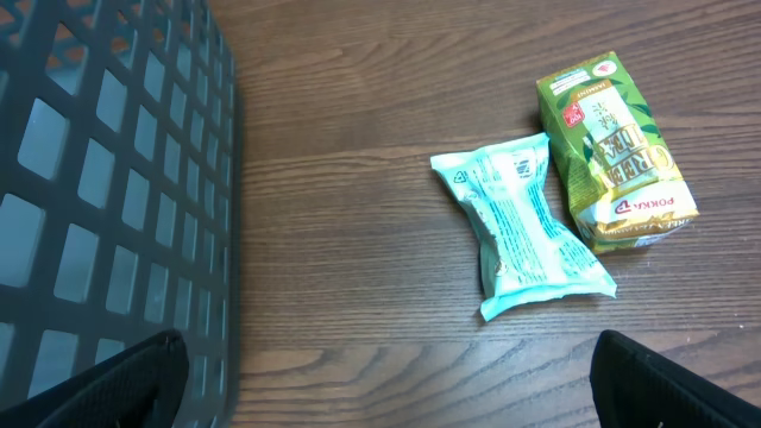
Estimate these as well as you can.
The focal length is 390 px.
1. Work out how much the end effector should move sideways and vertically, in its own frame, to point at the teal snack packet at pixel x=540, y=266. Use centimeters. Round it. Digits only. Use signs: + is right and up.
[+10, -6]
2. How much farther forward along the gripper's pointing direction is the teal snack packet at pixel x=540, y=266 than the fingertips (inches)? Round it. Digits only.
5
